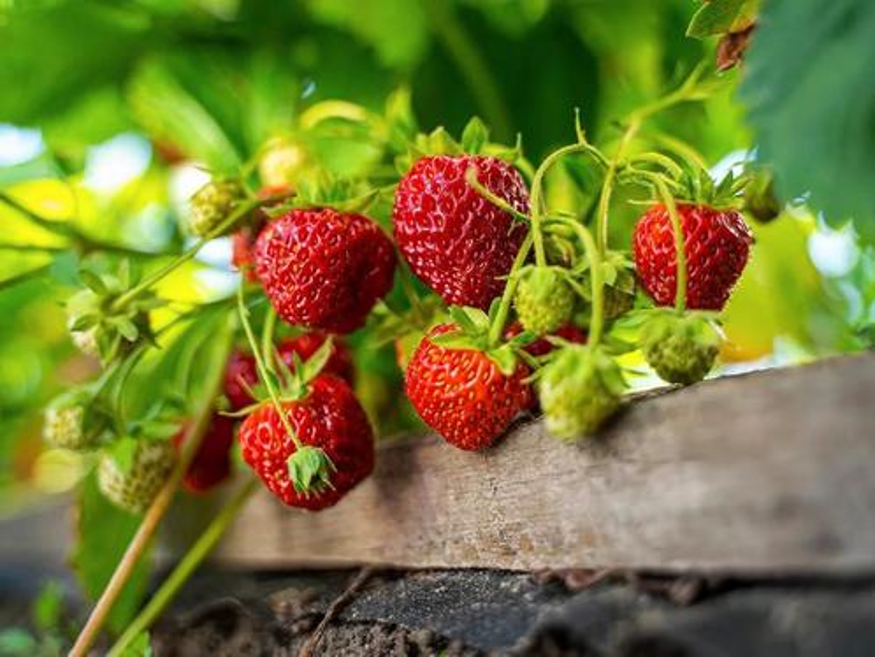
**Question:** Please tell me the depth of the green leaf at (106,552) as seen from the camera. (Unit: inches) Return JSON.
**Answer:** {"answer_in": 18.8}

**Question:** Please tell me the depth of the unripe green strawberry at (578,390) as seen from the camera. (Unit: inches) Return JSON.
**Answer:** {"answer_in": 12.4}

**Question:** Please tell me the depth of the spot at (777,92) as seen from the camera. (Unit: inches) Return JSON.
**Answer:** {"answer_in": 12.2}

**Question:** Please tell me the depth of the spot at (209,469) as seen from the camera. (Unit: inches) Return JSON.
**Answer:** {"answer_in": 18.7}

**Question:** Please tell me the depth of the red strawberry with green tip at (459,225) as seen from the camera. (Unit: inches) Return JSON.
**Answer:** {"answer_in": 14.2}

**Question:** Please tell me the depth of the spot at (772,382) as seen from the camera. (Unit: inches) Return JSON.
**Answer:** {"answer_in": 11.4}

